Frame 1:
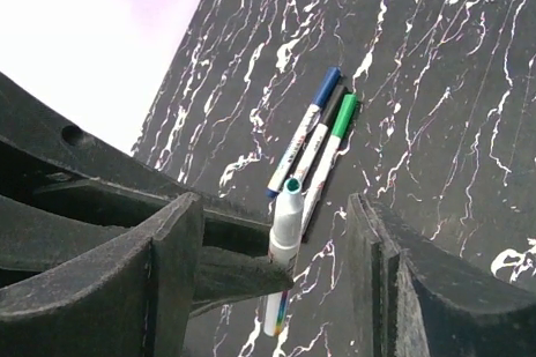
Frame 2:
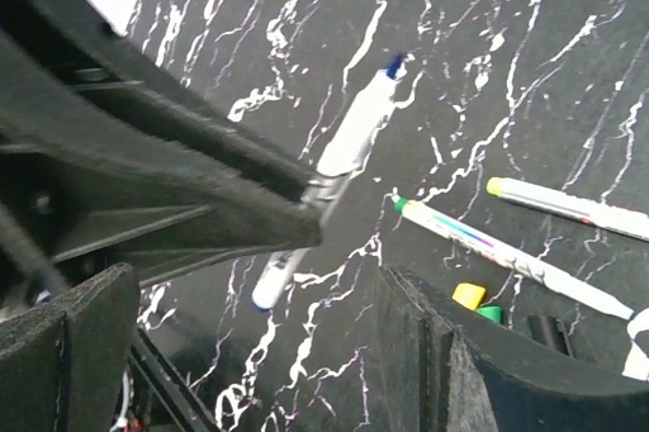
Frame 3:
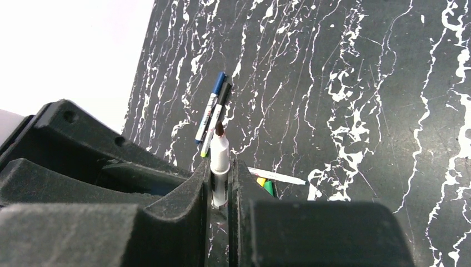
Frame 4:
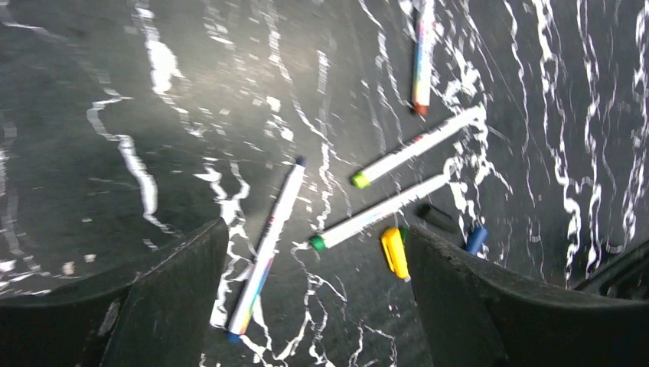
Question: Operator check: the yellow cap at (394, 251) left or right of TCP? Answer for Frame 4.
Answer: Right.

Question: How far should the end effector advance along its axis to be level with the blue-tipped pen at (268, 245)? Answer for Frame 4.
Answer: 1.2 inches.

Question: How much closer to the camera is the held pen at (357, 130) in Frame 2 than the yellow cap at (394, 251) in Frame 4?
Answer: 4.8 inches.

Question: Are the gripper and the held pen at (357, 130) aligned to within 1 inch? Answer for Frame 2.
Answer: Nope.

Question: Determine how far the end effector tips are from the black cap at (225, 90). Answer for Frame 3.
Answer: 11.8 inches.

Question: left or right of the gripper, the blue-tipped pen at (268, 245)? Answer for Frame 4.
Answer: Left.

